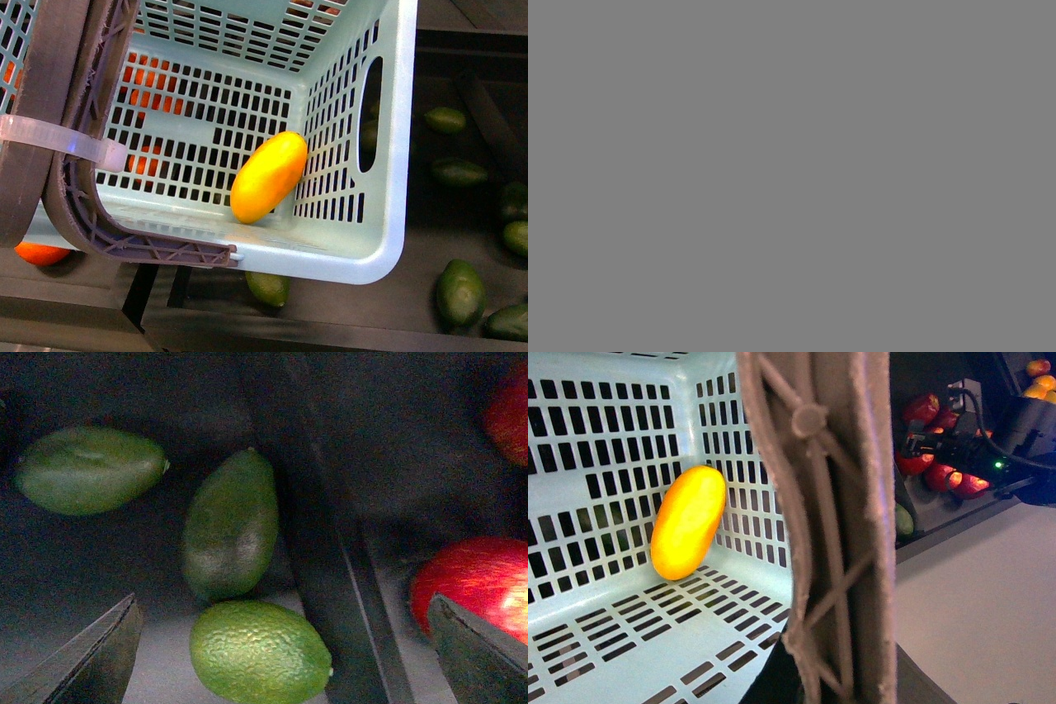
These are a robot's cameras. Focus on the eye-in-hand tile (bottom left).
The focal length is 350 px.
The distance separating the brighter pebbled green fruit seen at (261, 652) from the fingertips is 88mm.
